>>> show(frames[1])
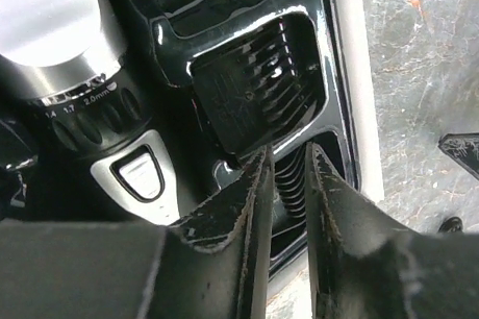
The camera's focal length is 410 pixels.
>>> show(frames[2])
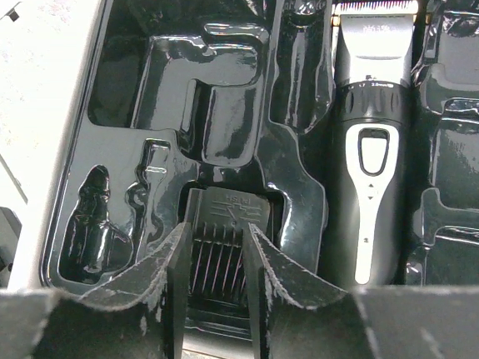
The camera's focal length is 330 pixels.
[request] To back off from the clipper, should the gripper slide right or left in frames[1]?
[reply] Right
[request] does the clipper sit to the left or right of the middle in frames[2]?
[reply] Right
